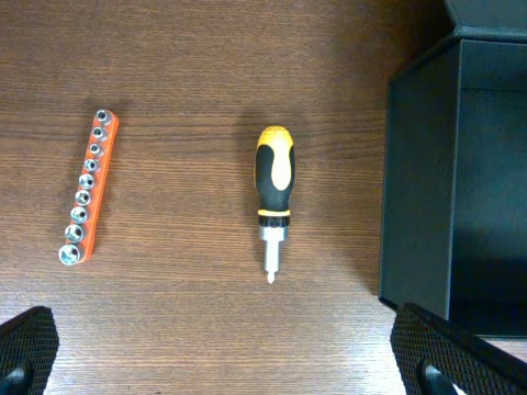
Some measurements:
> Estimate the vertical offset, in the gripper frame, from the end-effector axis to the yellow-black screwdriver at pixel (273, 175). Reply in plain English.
Go 1.0in down.
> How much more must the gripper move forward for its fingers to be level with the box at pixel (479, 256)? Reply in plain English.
Roughly 6.7in.
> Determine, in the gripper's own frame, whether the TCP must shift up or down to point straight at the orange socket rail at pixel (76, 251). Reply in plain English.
Move down.
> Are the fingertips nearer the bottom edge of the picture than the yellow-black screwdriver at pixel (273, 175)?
Yes.
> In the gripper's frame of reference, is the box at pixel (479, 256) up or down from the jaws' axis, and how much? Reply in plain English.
Shift 3.9in down.
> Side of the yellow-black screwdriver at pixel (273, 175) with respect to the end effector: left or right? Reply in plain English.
I'm going with right.
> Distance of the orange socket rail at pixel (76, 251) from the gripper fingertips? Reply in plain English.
approx 8.2in
